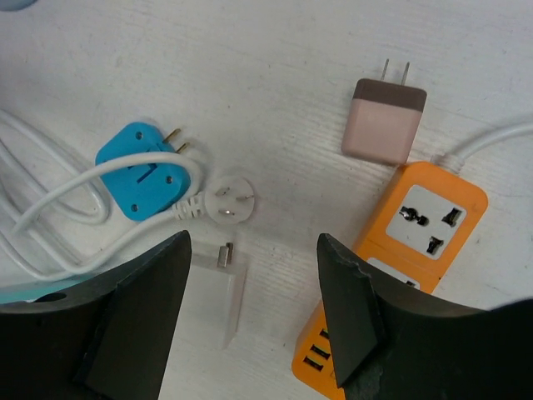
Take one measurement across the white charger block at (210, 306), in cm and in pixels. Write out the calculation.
Physical size ≈ 5.8 cm
Opposite edges: (201, 345), (221, 268)
Apparent size = √((221 − 201)² + (345 − 268)²) = 80 px
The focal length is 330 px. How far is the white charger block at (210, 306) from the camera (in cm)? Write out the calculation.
Distance from the camera = focal length × physical size ÷ apparent size = 330 × 5.8 ÷ 80 = 23.9 cm
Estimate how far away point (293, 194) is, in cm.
23.4
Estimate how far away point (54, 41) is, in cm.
26.6
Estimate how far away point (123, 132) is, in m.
0.241
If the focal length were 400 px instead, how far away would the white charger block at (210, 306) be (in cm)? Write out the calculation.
Distance from the camera = focal length × physical size ÷ apparent size = 400 × 5.8 ÷ 80 = 29.0 cm
